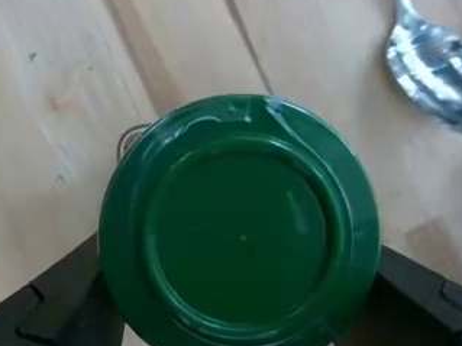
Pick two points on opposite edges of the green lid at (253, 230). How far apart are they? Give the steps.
Physical span ~ 4.6 cm
Opposite edges: (123, 316), (358, 161)
Span in pixels = sqrt((358 - 123)**2 + (316 - 161)**2) = 282 px
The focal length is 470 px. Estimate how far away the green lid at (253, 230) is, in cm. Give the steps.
Depth = focal length * physical span / span in pixels = 470 * 4.6 / 282 = 7.7 cm
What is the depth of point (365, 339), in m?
0.087
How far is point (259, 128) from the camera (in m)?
0.076
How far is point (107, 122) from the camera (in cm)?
18.6
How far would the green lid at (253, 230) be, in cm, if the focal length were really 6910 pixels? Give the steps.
Depth = focal length * physical span / span in pixels = 6910 * 4.6 / 282 = 112.7 cm
